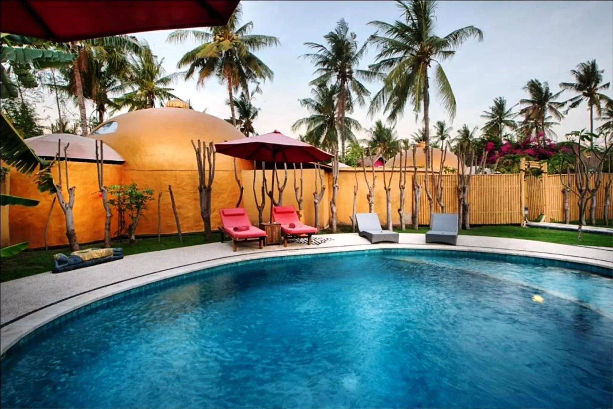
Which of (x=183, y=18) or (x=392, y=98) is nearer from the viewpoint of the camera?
(x=183, y=18)

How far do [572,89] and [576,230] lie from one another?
30.1 m

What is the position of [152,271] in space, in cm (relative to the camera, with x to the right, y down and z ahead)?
(-332, 144, 734)

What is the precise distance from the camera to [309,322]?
211 inches

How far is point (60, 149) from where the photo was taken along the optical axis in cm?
1089

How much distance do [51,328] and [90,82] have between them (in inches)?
797

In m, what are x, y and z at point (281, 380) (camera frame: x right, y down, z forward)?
(-0.28, 1.95, 3.79)

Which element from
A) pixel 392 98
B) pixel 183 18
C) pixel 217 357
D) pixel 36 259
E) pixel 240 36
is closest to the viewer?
pixel 183 18

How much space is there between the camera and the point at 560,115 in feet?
120

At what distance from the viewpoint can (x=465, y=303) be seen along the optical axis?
6051 mm

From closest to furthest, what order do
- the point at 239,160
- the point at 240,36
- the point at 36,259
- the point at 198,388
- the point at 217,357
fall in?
1. the point at 198,388
2. the point at 217,357
3. the point at 36,259
4. the point at 239,160
5. the point at 240,36

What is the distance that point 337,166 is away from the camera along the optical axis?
1354 centimetres

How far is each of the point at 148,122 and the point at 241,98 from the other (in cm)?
1734

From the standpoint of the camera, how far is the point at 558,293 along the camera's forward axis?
6543 millimetres

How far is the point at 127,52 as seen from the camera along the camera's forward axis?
1731 cm

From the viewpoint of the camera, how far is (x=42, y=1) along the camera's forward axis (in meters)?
2.21

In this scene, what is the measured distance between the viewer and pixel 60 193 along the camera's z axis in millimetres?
8984

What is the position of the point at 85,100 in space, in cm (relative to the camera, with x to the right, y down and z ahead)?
(-1513, -709, 2336)

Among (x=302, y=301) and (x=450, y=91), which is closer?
(x=302, y=301)

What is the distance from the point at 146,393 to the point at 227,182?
37.0 ft

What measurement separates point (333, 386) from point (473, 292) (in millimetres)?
4194

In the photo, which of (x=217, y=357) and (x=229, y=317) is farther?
(x=229, y=317)

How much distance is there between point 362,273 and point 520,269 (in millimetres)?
3896
